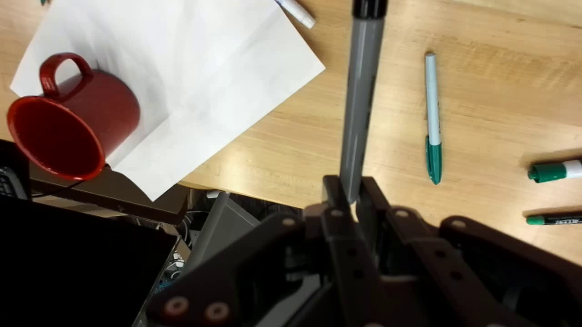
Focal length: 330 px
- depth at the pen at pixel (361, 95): 0.129 meters
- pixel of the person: No person in view
